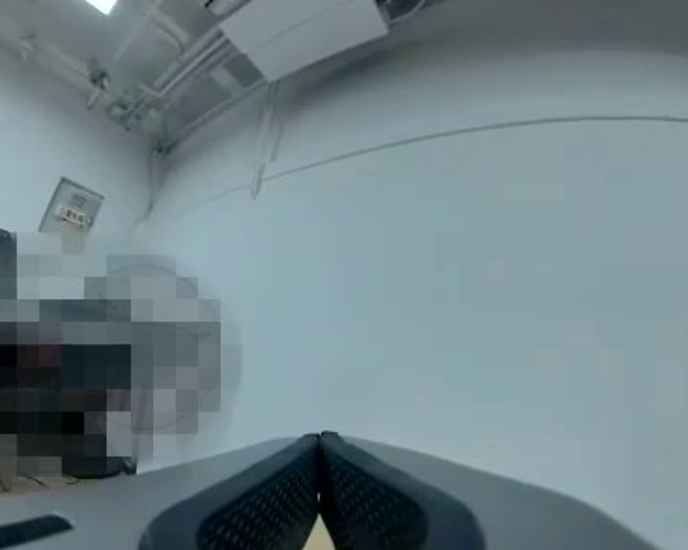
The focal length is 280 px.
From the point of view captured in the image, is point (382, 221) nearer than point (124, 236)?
Yes

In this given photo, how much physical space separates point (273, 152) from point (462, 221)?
124.1 centimetres

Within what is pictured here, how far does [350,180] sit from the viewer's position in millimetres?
1243

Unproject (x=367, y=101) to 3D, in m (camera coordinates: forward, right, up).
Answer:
(1.396, 0.132, 0.924)

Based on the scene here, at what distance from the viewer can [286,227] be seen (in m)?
1.334

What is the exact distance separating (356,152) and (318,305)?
2.442 feet

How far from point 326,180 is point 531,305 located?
1.008m

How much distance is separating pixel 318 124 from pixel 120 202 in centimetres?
208.9

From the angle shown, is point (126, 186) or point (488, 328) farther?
point (126, 186)

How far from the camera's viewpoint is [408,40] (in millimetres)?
1458

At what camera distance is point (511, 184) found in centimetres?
88.6

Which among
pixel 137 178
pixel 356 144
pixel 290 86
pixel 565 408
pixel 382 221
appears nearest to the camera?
pixel 565 408

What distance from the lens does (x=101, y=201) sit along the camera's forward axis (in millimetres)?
2051

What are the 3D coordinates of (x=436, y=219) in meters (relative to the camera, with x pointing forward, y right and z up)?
(0.979, 0.328, 0.197)

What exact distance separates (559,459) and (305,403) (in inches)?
32.54

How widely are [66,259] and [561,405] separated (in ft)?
10.464

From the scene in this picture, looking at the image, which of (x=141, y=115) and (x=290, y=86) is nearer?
(x=290, y=86)

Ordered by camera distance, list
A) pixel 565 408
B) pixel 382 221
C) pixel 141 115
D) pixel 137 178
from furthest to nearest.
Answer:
1. pixel 137 178
2. pixel 141 115
3. pixel 382 221
4. pixel 565 408

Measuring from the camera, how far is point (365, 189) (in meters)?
1.183

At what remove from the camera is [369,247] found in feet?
3.527

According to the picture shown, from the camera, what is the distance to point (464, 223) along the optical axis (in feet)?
3.032

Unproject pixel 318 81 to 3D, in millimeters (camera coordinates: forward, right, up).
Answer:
(1722, -155, 1315)

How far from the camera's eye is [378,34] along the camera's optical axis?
50.00 inches
